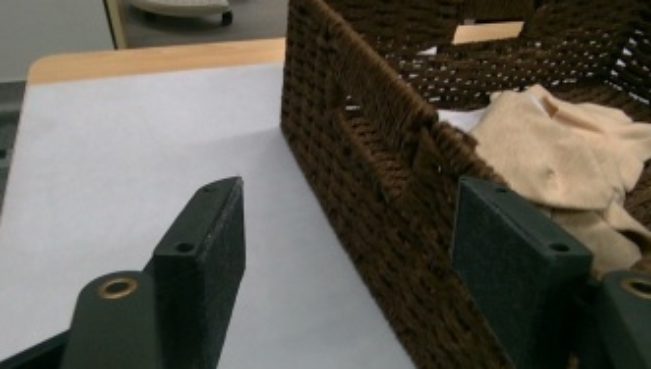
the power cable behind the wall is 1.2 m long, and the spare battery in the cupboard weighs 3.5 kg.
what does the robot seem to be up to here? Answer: it looks like it's handling the woven basket or the fabric in it.
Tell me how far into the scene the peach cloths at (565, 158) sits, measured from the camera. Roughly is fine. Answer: Approx. 0.29 metres
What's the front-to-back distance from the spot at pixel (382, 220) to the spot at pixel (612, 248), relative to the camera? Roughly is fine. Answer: Approx. 0.04 metres
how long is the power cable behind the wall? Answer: the power cable is 1.2 m long.
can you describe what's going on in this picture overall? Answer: a dark gripper with two fingers is over a table with a white covering, next to a brown woven basket. there's some crumpled peach-beige fabric inside the basket. a bit of the floor and what looks like a wheeled base show in the background.
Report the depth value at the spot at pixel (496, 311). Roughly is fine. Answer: Approx. 0.09 metres
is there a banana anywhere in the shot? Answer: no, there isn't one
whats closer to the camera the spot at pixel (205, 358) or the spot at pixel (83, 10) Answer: The spot at pixel (205, 358)
